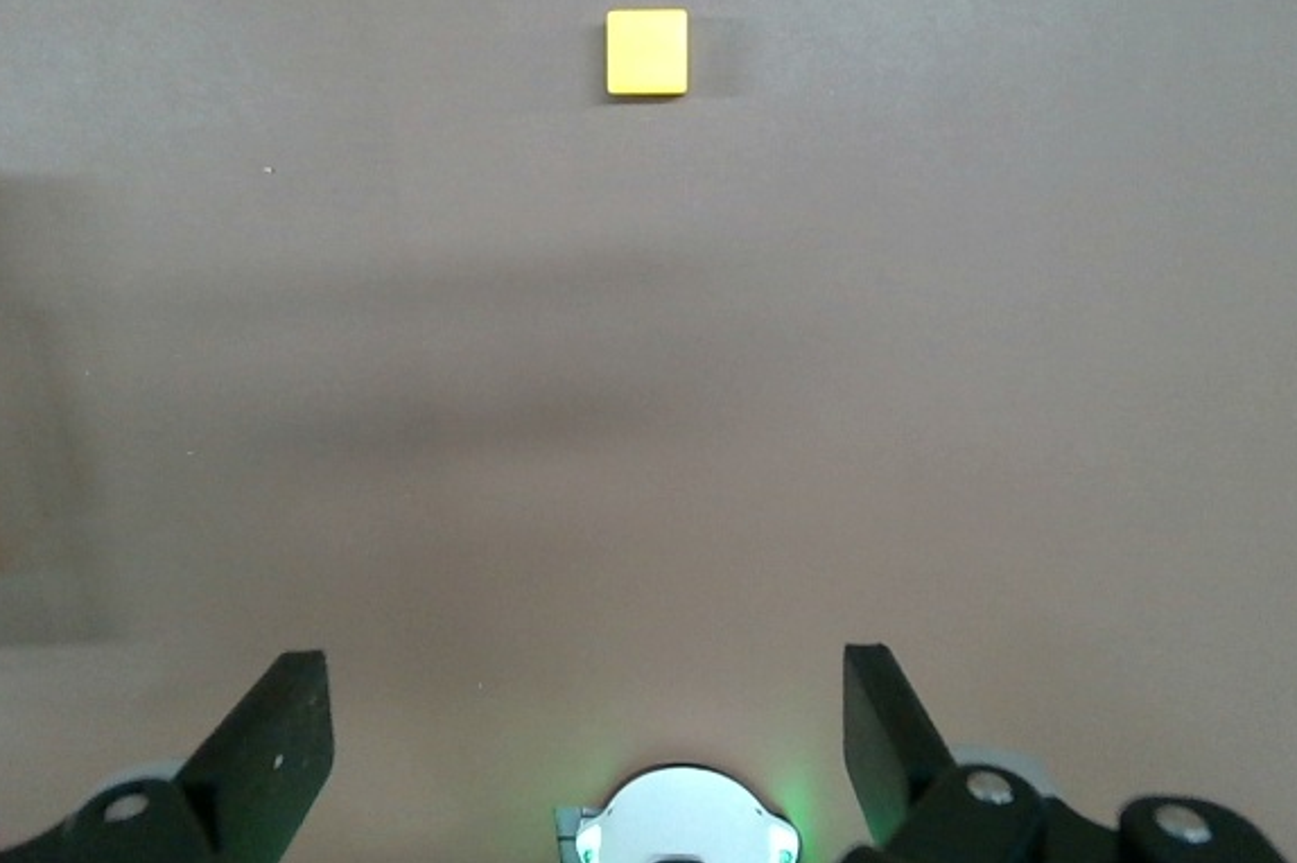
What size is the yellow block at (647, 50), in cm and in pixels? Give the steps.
Physical size ≈ 5.1 cm
Opposite edges: (647, 10), (647, 93)
Apparent size = 93 - 10 = 83 px
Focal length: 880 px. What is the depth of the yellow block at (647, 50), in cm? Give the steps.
Depth = focal length × physical size / apparent size = 880 × 5.1 / 83 = 54.1 cm
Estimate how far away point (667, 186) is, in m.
0.613
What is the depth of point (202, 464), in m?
0.695
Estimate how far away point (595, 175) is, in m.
0.615
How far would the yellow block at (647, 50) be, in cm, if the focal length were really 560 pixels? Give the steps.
Depth = focal length × physical size / apparent size = 560 × 5.1 / 83 = 34.4 cm
